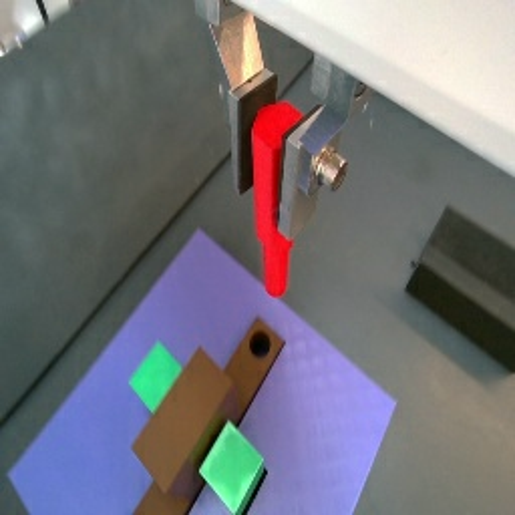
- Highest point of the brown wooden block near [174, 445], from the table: 5.3 inches
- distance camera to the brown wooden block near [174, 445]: 7.3 inches
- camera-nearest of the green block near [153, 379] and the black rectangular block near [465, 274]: the green block
